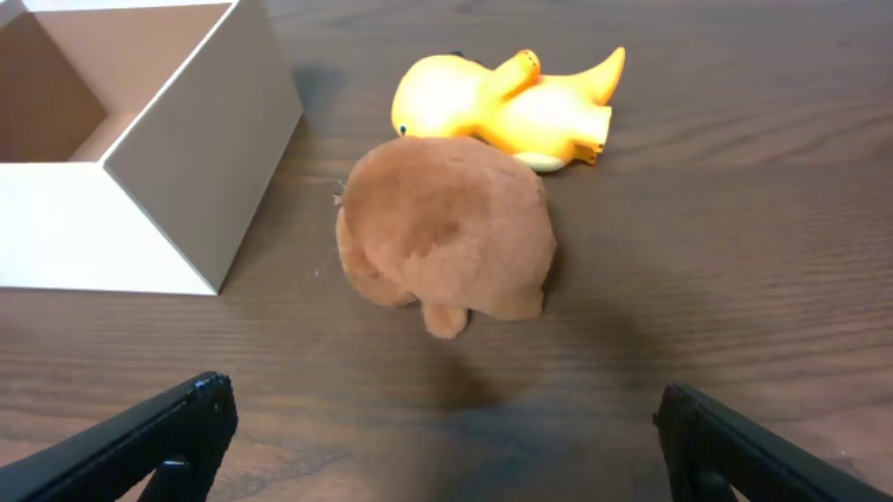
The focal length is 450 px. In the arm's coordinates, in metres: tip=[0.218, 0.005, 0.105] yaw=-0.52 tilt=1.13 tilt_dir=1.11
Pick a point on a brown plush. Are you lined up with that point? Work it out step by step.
Brown plush: at (444, 240)
Going straight down, the gripper lands: below the picture
Gap right in the picture ≈ -0.006 m
Gap up in the picture ≈ 0.090 m
Picture right, in the arm's axes = (cos(yaw), sin(yaw)) = (cos(-0.52), sin(-0.52)) = (0.868, -0.497)
Picture up, in the arm's axes = (-sin(yaw), cos(yaw)) = (0.497, 0.868)
Move = gap right × picture right + gap up × picture up = -0.006 × (0.868, -0.497) + 0.090 × (0.497, 0.868) = (0.040, 0.081) m
Target = tip + move = (0.218, 0.005) + (0.040, 0.081) = (0.258, 0.086) m
Distance to move = √(0.040² + 0.081²) = 0.090 m
Lined up (within 0.02 m)? 0.090 ≥ 0.02, so no
